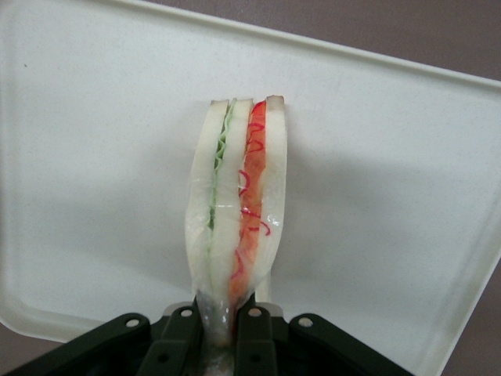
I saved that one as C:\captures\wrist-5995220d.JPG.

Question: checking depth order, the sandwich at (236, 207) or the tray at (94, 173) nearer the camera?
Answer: the sandwich

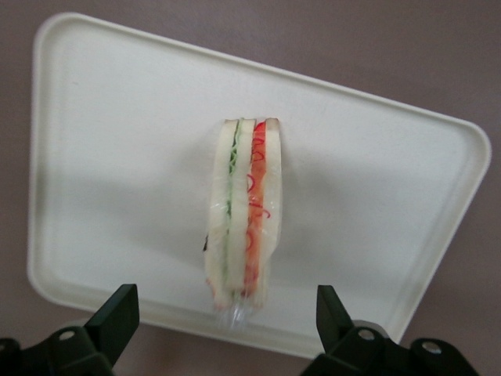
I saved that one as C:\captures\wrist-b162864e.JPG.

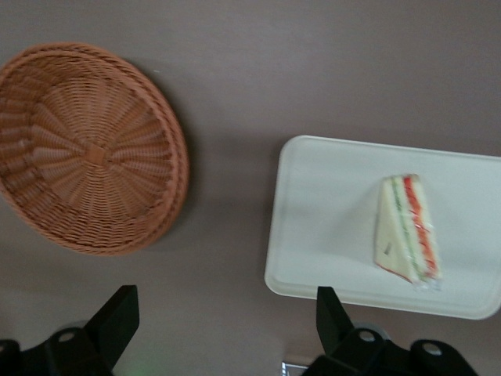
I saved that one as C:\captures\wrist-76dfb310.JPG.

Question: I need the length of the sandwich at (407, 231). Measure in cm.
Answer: 14.5 cm

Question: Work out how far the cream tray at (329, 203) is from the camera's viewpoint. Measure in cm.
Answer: 45.6 cm

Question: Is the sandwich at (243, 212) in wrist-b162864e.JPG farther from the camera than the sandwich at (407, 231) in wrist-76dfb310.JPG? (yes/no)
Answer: no

